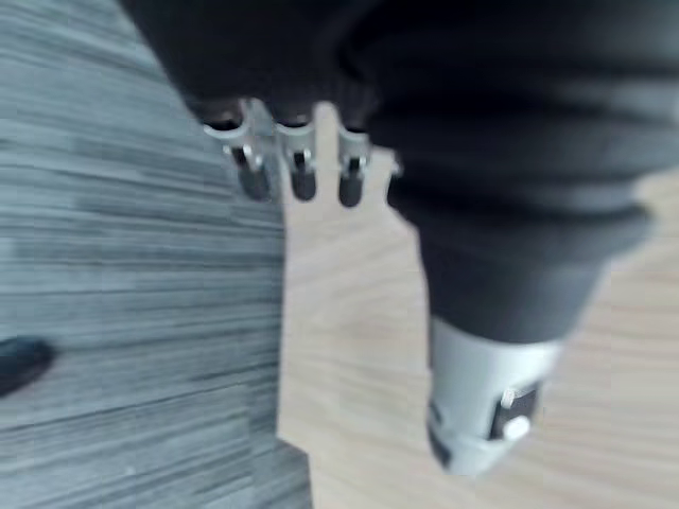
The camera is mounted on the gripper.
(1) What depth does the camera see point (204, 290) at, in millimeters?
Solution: 588
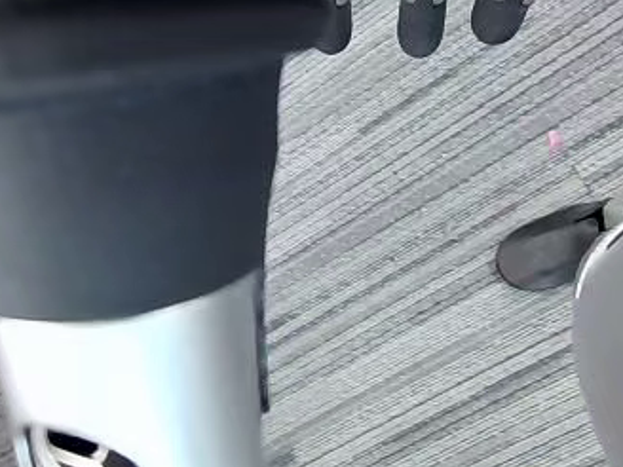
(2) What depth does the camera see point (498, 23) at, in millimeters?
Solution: 192
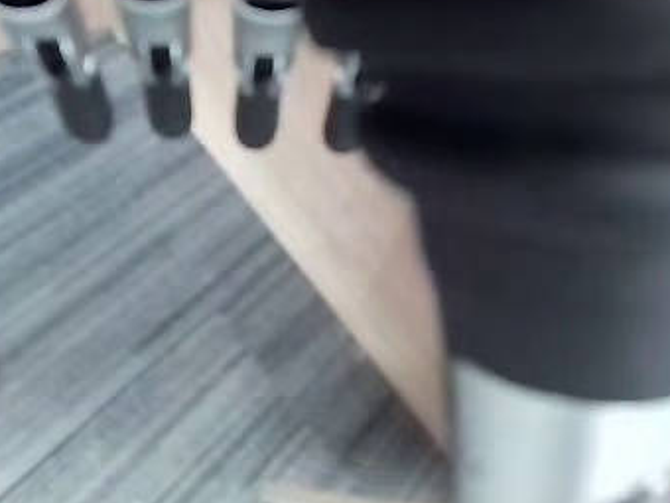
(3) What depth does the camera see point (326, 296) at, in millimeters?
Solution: 710
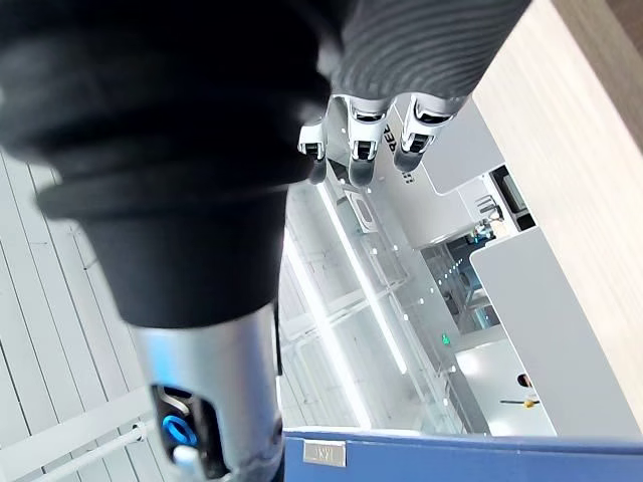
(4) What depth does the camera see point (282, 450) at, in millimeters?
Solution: 77
